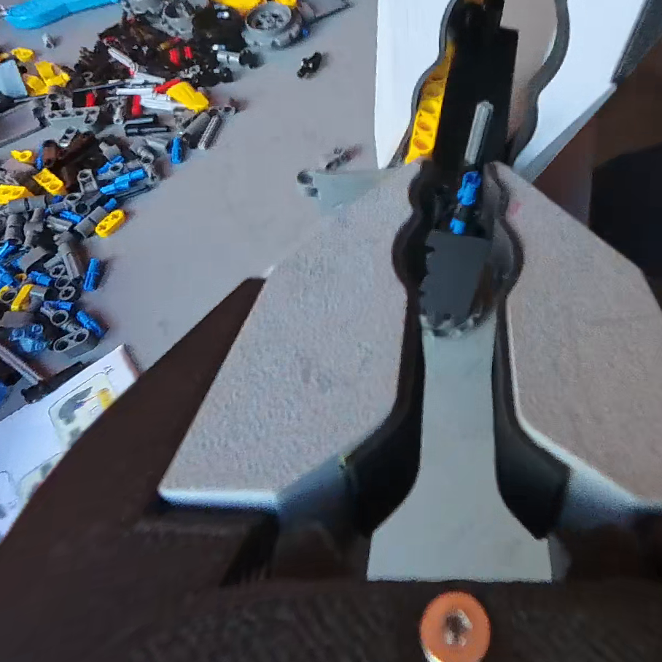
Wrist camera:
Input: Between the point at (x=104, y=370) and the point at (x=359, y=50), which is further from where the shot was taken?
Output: The point at (x=359, y=50).
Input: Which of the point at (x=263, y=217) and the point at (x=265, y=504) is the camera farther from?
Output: The point at (x=263, y=217).
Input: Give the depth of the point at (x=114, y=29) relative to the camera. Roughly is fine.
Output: 16 inches.
